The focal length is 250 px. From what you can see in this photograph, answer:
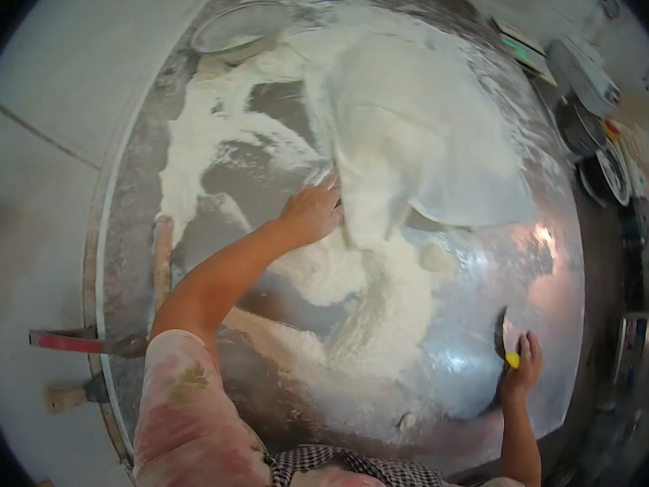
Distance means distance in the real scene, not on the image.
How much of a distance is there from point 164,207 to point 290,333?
1.183 ft

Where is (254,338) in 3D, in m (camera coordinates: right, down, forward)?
(-0.118, 0.160, 0.388)

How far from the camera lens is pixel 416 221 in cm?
38.6

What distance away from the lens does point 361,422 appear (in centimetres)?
35.0

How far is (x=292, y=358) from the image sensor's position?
0.374 metres

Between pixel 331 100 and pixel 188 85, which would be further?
pixel 188 85

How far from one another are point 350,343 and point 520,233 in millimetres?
391

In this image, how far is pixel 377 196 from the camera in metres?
0.388

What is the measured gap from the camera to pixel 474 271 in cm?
37.9

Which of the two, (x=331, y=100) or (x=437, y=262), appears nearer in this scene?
(x=437, y=262)

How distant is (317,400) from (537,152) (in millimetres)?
718

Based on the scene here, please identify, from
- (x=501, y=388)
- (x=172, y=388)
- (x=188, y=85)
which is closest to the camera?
(x=172, y=388)

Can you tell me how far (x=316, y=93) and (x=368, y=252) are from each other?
0.342 metres

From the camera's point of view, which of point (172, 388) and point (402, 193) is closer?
point (172, 388)

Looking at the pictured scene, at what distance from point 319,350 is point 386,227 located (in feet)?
0.724

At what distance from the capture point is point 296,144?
0.441 metres

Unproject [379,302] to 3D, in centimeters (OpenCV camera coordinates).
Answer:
(8.2, 8.8, 36.0)

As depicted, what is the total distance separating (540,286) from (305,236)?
477 millimetres

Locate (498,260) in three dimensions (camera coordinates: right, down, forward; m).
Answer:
(0.321, 0.031, 0.379)

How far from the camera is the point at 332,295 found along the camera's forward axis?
0.391m

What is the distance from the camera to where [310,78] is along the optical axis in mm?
454

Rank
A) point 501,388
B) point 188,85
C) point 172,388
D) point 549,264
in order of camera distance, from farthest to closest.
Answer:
point 188,85
point 549,264
point 501,388
point 172,388

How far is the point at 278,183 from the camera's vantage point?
1.422 feet
